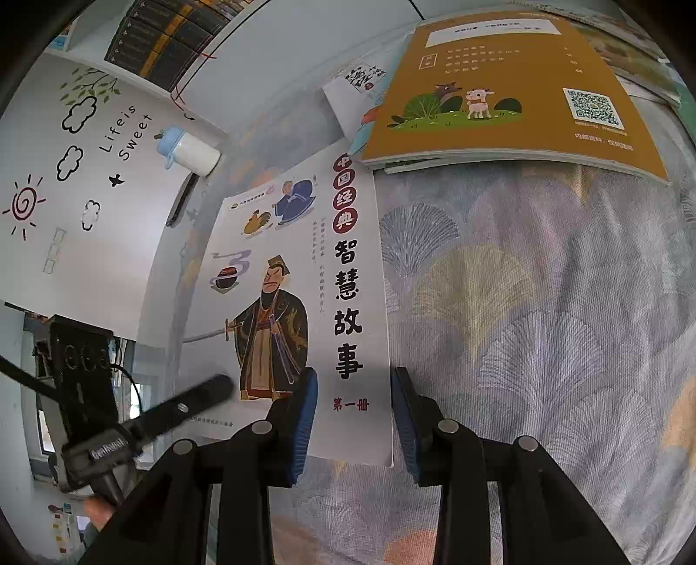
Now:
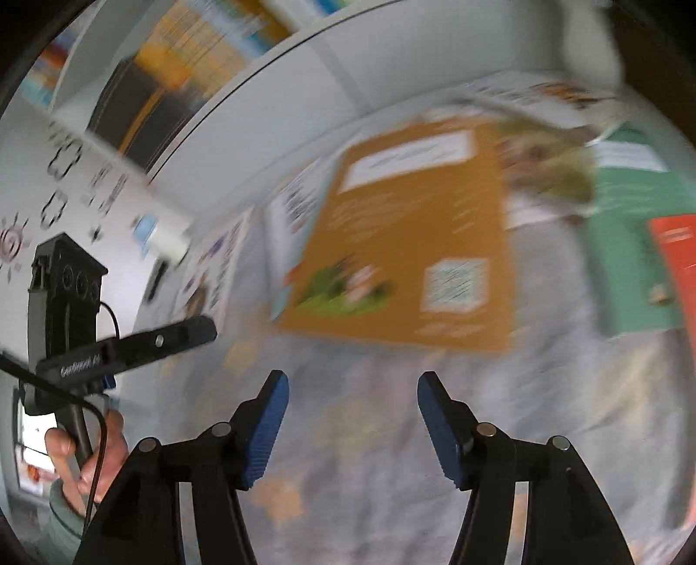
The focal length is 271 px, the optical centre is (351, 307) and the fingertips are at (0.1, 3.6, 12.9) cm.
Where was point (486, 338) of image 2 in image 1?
[645, 162]
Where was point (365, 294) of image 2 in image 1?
[487, 107]
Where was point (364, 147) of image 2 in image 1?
[441, 24]
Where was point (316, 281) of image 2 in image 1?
[413, 107]
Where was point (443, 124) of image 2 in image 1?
[520, 13]
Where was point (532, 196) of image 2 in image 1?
[625, 75]
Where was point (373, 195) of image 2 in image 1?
[466, 47]
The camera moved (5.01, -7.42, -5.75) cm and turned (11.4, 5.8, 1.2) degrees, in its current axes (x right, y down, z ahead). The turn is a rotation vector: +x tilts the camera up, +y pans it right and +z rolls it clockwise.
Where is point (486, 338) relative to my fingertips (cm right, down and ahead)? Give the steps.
Match in image 1: (645, 162)
Lens distortion: too large to triangulate
Depth ~ 13.0 cm
Right of the camera ~ 7.2 cm
Down from the camera ~ 1.7 cm
Offset = (right, down, depth) - fingertips = (7.2, 1.7, 13.0) - (0.1, 3.6, 12.9) = (7.1, -1.9, 0.1) cm
Between the fingers? no
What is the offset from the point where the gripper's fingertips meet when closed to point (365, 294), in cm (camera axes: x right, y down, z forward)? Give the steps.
Match in image 1: (487, 107)
Lens distortion: too large to triangulate
Depth ~ 17.9 cm
Right of the camera = (x - centre x) * depth / focal length = (365 - 351) * 17.9 / 271 = 0.9 cm
Down from the camera = (y - centre y) * depth / focal length = (294 - 307) * 17.9 / 271 = -0.9 cm
Offset = (right, down, depth) - fingertips = (0.9, -0.9, 17.9) - (0.1, 3.6, 12.9) = (0.8, -4.5, 5.0) cm
Between the fingers? no
